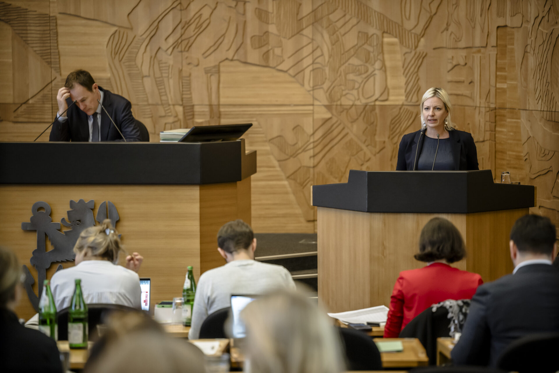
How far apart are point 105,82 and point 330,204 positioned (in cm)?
674

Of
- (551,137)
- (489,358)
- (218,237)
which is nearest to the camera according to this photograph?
(489,358)

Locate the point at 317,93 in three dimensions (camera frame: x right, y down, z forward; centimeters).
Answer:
(45, -109, 1418)

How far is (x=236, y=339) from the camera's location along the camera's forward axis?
15.7ft

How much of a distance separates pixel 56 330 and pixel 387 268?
266 centimetres

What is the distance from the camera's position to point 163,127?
14250 mm

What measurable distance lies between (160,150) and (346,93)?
246 inches

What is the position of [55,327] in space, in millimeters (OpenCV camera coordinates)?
(-968, 607, 5215)

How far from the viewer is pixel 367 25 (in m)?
14.0

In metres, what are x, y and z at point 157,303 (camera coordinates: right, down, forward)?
(-0.84, 0.80, 8.31)

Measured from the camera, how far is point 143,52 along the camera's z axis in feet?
46.2

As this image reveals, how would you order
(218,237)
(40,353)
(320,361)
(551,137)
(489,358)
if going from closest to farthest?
(320,361) < (40,353) < (489,358) < (218,237) < (551,137)

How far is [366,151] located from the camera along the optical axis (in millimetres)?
14242

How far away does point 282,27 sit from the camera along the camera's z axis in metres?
14.0

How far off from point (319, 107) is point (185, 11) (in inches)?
75.5

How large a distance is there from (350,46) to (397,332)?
28.7 ft

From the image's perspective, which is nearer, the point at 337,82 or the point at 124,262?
the point at 124,262

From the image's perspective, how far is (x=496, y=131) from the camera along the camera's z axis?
13602mm

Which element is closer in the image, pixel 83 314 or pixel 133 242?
pixel 83 314

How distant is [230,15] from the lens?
14.0 meters

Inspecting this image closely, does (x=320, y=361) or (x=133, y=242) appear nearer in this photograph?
(x=320, y=361)

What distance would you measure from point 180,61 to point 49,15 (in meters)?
1.59

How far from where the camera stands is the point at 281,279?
18.1 feet
